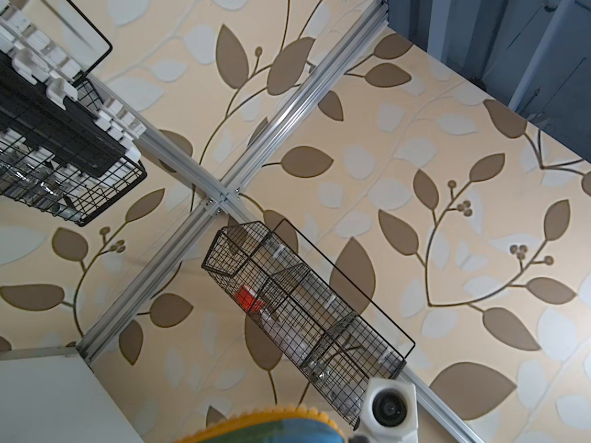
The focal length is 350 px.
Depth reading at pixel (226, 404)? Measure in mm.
702 mm
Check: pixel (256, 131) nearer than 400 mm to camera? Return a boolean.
False
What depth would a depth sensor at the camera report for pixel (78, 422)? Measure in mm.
598 mm
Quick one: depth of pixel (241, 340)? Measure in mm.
728 mm
